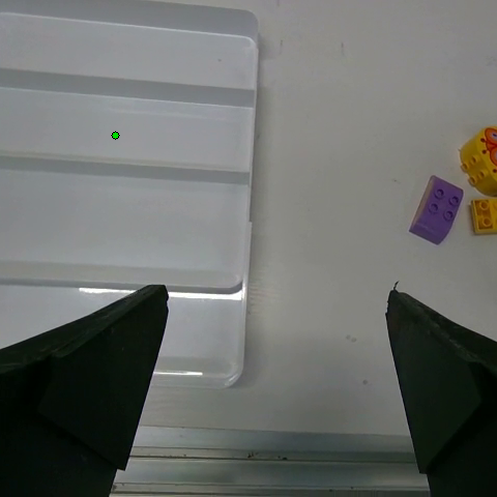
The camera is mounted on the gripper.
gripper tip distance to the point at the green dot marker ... 30.5 centimeters
